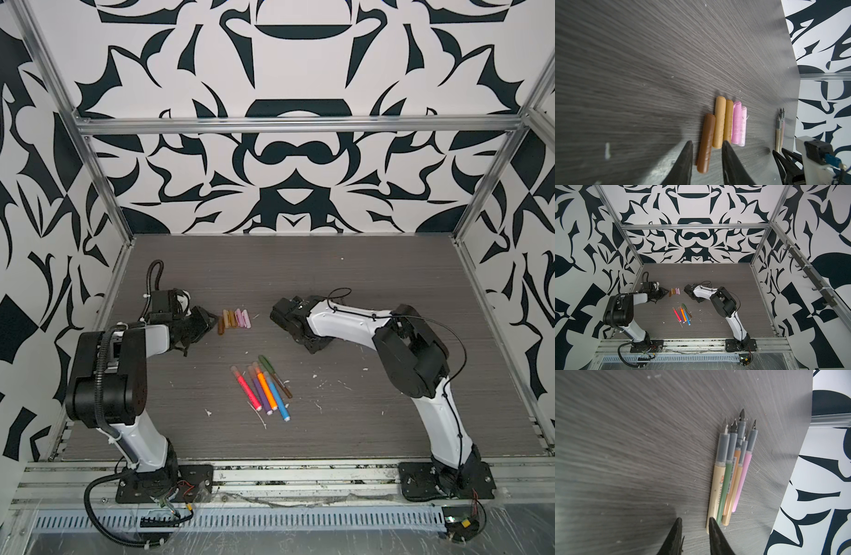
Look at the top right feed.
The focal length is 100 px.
[INFO] point (x=767, y=152) or the brown cap @ (x=707, y=128) farther away: point (x=767, y=152)
[INFO] direct distance point (x=767, y=152)–the brown cap @ (x=707, y=128): 10.8 inches
[INFO] distance point (x=678, y=69) to point (x=621, y=45): 1.7 inches
[INFO] point (x=811, y=104) depth value: 26.2 inches
[INFO] distance from camera to point (x=621, y=45): 2.7 inches
[INFO] Euclidean distance point (x=811, y=104) to point (x=694, y=79): 35.1 inches
